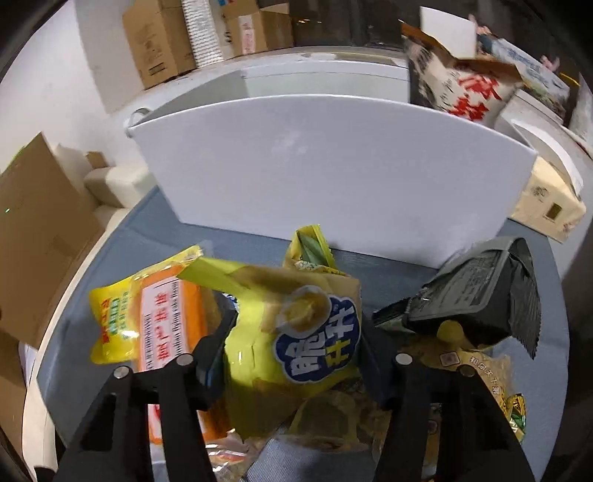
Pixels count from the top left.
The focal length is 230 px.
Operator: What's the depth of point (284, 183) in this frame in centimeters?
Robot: 14.2 centimetres
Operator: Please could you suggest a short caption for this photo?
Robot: Robot gripper picking up snack packets
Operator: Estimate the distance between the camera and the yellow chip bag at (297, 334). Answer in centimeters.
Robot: 7.8 centimetres
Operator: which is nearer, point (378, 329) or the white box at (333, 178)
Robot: point (378, 329)
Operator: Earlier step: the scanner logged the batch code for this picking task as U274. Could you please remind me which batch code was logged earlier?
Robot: Batch code U274
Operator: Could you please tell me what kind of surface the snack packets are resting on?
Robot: A blue-grey fabric surface
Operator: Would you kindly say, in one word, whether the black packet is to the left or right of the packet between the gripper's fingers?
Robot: Right
